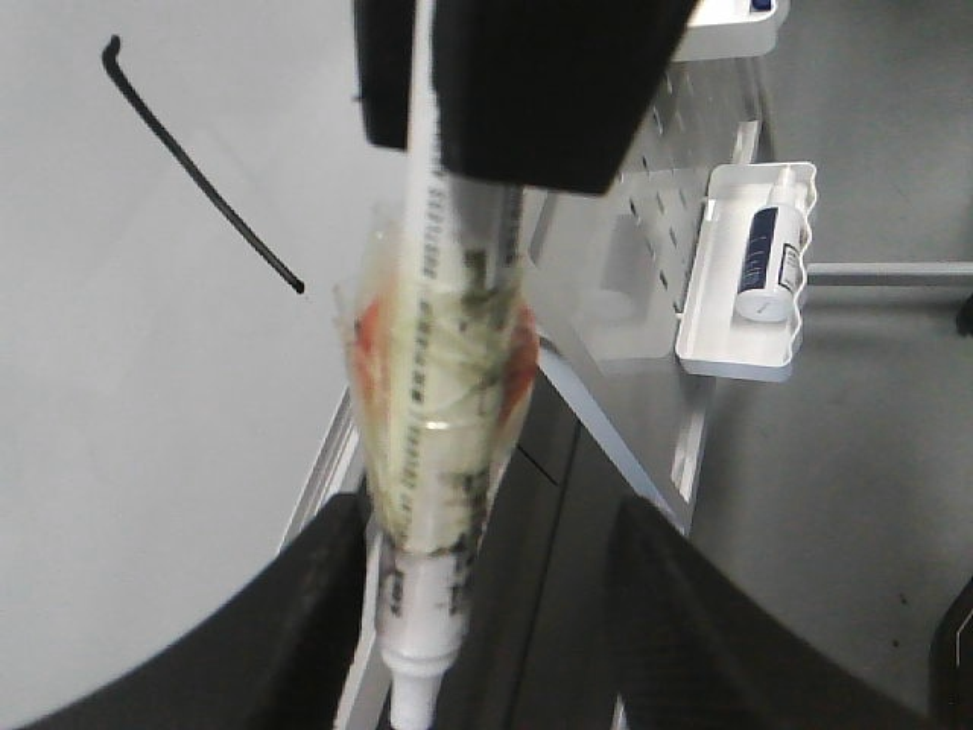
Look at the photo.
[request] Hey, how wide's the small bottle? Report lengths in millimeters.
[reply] 37 millimetres
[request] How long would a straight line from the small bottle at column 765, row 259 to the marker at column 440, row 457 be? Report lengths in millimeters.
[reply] 525 millimetres
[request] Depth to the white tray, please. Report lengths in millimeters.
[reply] 579 millimetres
